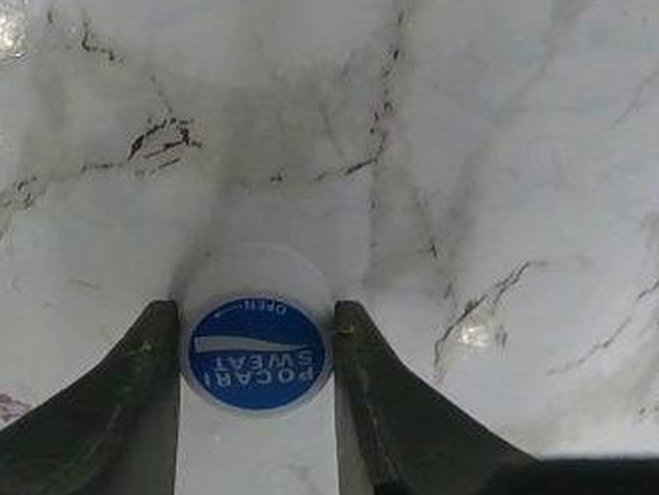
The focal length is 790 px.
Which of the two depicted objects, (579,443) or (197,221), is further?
(579,443)

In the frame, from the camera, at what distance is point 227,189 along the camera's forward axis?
0.472ft

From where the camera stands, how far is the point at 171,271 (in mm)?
151

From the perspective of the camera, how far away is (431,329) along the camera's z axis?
0.528ft

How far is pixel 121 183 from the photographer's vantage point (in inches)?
5.59

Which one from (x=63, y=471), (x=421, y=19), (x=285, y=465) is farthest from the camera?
(x=285, y=465)

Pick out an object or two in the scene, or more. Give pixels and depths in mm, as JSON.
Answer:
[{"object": "blue cap", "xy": [257, 355], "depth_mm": 142}, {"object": "worktop", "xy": [567, 33], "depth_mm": 135}]

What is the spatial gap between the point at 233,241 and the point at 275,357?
24mm

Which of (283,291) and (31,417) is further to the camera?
(283,291)

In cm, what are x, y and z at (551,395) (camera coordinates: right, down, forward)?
(4.7, 3.1, 17.1)

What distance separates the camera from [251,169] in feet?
0.467

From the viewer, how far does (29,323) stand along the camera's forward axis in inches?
6.08

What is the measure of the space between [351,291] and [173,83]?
2.09 inches

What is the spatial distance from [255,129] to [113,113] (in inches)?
0.99

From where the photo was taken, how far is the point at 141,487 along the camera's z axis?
0.301ft

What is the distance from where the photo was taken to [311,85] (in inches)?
5.35

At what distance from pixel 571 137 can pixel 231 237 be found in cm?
6.5

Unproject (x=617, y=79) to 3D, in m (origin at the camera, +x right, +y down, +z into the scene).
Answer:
(0.050, -0.030, 0.139)
